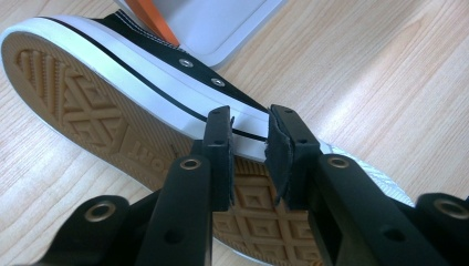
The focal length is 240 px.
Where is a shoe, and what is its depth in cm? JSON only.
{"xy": [120, 90], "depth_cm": 10.6}
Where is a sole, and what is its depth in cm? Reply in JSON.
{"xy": [79, 103], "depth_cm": 12.6}
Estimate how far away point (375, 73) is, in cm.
19.9
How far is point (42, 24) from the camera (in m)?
0.109
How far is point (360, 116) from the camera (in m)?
0.193
